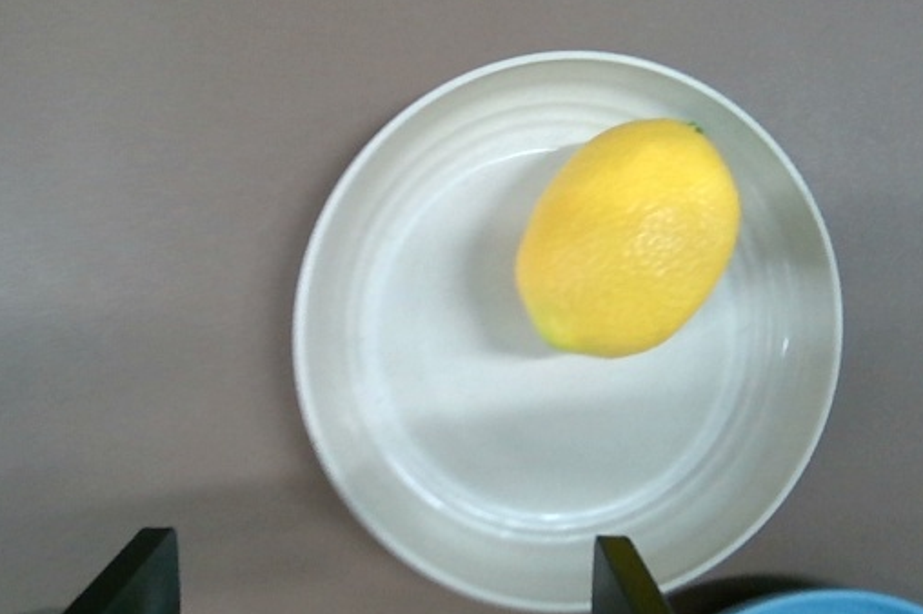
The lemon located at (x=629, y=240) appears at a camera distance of 0.201 metres.
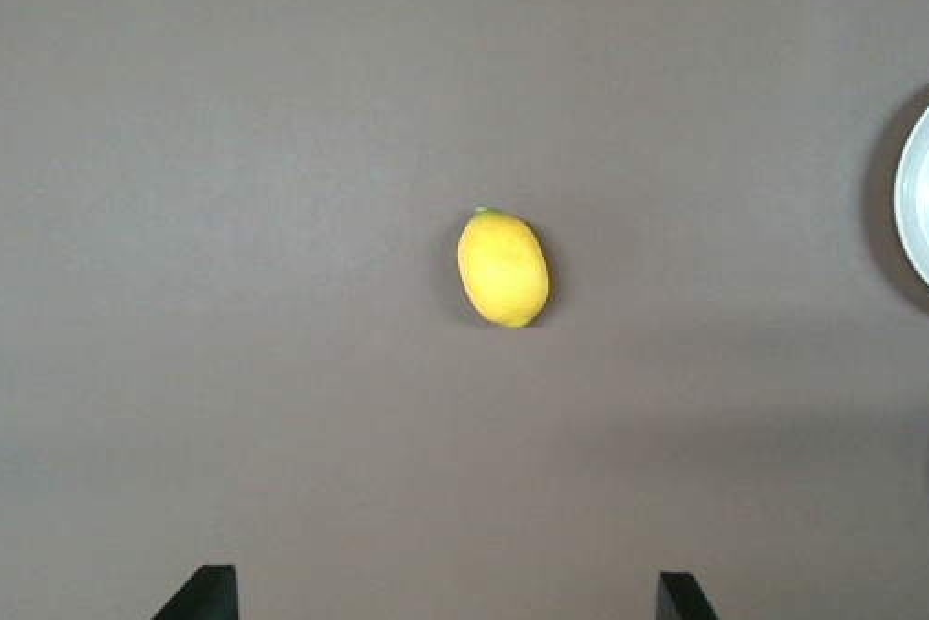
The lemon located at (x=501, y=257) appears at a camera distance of 0.501 metres.
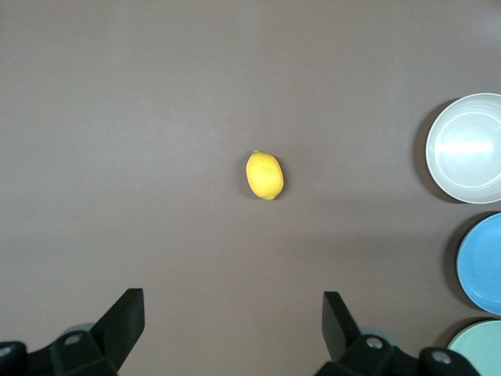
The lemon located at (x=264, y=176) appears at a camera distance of 0.520 metres.
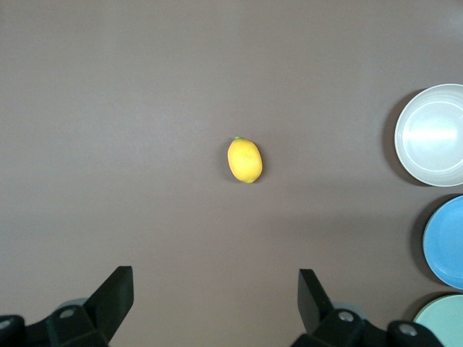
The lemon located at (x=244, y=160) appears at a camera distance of 0.517 metres.
